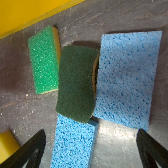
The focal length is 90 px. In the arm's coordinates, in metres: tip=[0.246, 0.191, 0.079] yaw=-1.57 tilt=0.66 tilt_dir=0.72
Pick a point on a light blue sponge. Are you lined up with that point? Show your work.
Light blue sponge: at (73, 142)
Where the gripper would land if lowered vertically: (104, 118)
Offset right in the picture ≈ -0.056 m
Offset up in the picture ≈ -0.047 m
Picture right, in the arm's axes = (cos(yaw), sin(yaw)) = (cos(-1.57), sin(-1.57)) = (0.001, -1.000)
Picture up, in the arm's axes = (-sin(yaw), cos(yaw)) = (1.000, 0.001)
Move = offset right × picture right + offset up × picture up = -0.056 × (0.001, -1.000) + (-0.047) × (1.000, 0.001) = (-0.047, 0.056) m
Target = tip + move = (0.246, 0.191) + (-0.047, 0.056) = (0.199, 0.247) m
Length of the move = √((-0.047)² + 0.056²) = 0.073 m
Lined up (within 0.02 m)? 0.073 ≥ 0.02, so no
